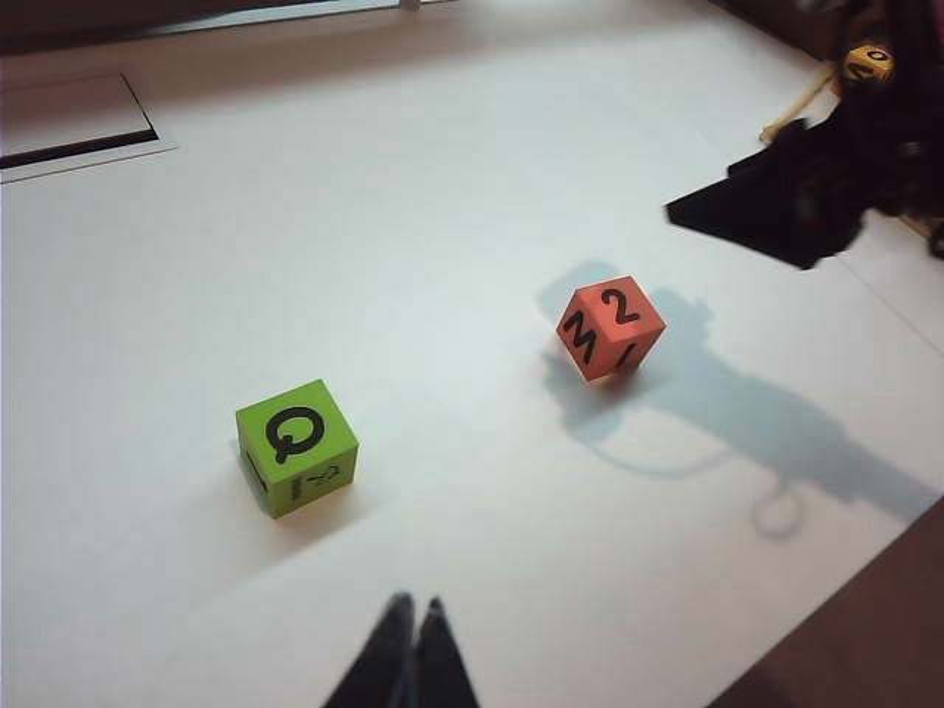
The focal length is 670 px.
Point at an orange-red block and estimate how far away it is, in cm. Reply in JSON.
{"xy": [608, 329], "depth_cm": 47.3}
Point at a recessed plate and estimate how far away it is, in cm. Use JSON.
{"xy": [74, 124], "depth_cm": 55.2}
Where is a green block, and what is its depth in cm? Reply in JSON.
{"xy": [297, 447], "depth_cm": 37.2}
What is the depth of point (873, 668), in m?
0.453
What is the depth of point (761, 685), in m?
0.419
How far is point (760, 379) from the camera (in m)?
0.546
